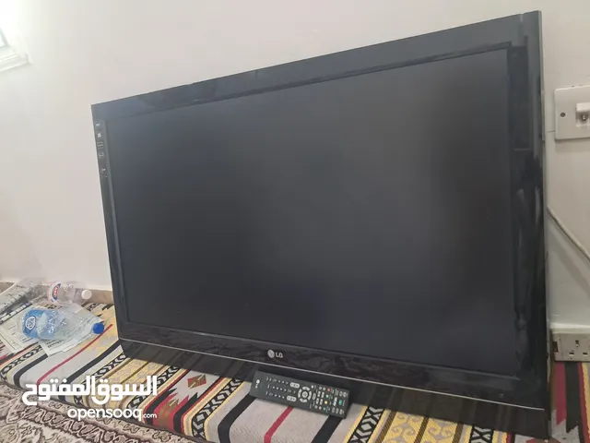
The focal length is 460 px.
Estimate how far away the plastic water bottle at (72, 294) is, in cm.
159.2
